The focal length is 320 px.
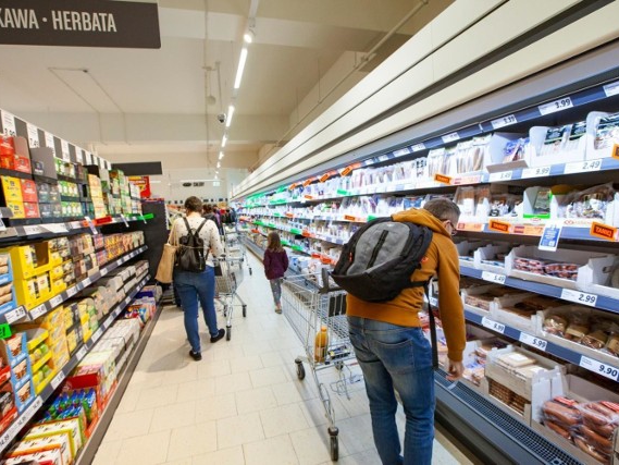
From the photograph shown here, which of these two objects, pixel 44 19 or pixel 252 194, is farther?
pixel 252 194

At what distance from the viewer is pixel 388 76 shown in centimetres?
273

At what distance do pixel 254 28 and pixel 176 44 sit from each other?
2619mm

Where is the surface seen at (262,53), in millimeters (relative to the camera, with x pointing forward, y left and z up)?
(6112, 913, 3456)

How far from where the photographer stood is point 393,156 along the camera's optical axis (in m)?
3.17

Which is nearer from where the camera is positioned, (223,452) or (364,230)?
(364,230)

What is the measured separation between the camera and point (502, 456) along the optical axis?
182 centimetres

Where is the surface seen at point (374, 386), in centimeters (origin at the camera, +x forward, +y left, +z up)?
(171, -35, -82)

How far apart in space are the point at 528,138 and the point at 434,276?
42.4 inches

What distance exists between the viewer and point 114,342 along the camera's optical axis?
297 centimetres

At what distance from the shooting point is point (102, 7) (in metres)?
2.27

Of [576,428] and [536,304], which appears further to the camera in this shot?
[536,304]

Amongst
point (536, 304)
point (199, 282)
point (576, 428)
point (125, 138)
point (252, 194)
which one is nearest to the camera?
point (576, 428)

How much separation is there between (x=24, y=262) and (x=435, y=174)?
263 centimetres

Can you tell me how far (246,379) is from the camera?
3.09 metres

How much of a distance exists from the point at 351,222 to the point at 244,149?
540 inches

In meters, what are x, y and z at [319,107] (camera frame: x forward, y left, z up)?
(7.36, -0.22, 2.90)

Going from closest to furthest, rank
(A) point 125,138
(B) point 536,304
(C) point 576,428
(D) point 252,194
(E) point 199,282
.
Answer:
1. (C) point 576,428
2. (B) point 536,304
3. (E) point 199,282
4. (A) point 125,138
5. (D) point 252,194

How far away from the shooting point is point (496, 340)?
2.49m

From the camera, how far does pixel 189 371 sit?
326cm

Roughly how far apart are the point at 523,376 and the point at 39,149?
3298 mm

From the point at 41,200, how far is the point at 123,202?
6.92ft

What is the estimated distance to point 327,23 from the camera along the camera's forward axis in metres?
4.04
